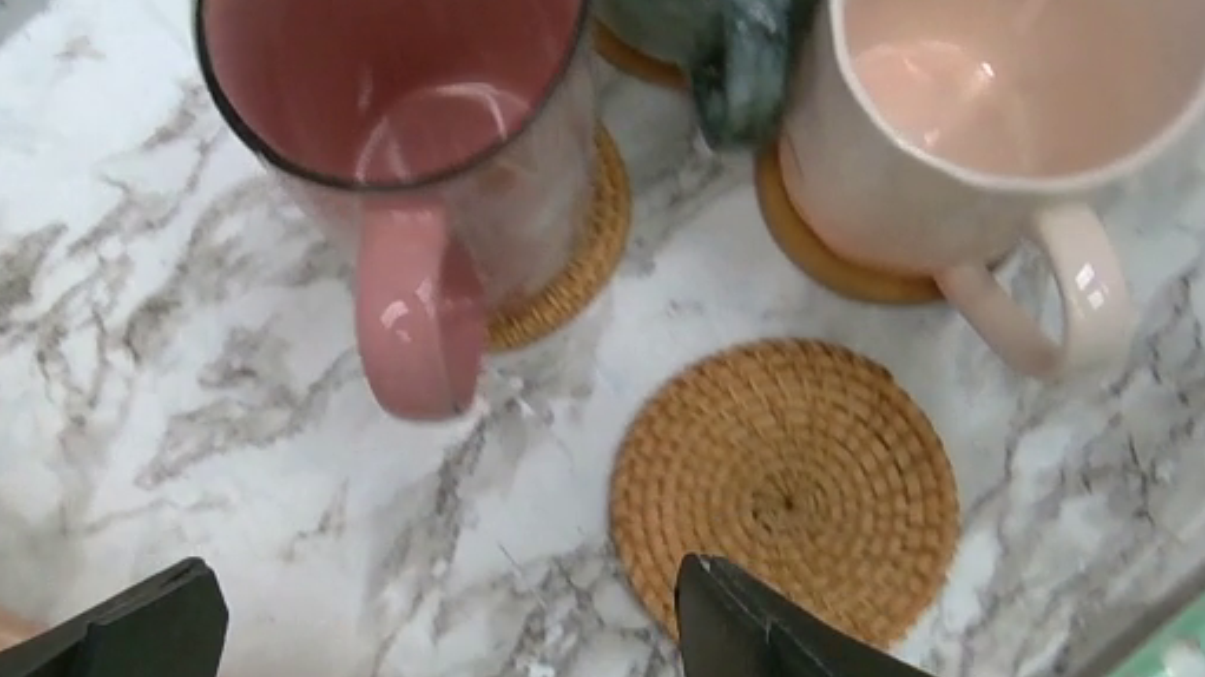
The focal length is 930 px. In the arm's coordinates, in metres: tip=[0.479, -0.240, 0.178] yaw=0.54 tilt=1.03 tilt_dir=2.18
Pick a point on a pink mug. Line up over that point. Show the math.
Pink mug: pixel (392, 48)
Spot straight below the gripper: (520, 589)
Offset right in the image ≈ -0.030 m
Offset up in the image ≈ 0.154 m
Image right, in the arm's axes = (cos(yaw), sin(yaw)) = (cos(0.54), sin(0.54)) = (0.858, 0.514)
Image up, in the arm's axes = (-sin(yaw), cos(yaw)) = (-0.514, 0.858)
Move = offset right · image right + offset up · image up = -0.030 · (0.858, 0.514) + 0.154 · (-0.514, 0.858) = (-0.105, 0.117) m
New position = tip + move = (0.479, -0.240) + (-0.105, 0.117) = (0.374, -0.123) m
Distance to move = √((-0.105)² + 0.117²) = 0.157 m
Lined up before the move (within 0.02 m)? 0.157 ≥ 0.02, so no
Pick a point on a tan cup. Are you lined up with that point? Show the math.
Tan cup: pixel (1019, 38)
Spot straight below the gripper: (520, 589)
Offset right in the image ≈ 0.149 m
Offset up in the image ≈ 0.154 m
Image right, in the arm's axes = (cos(yaw), sin(yaw)) = (cos(0.54), sin(0.54)) = (0.858, 0.514)
Image up, in the arm's axes = (-sin(yaw), cos(yaw)) = (-0.514, 0.858)
Move = offset right · image right + offset up · image up = 0.149 · (0.858, 0.514) + 0.154 · (-0.514, 0.858) = (0.049, 0.209) m
New position = tip + move = (0.479, -0.240) + (0.049, 0.209) = (0.528, -0.031) m
Distance to move = √(0.049² + 0.209²) = 0.215 m
Lined up (within 0.02 m)? 0.215 ≥ 0.02, so no
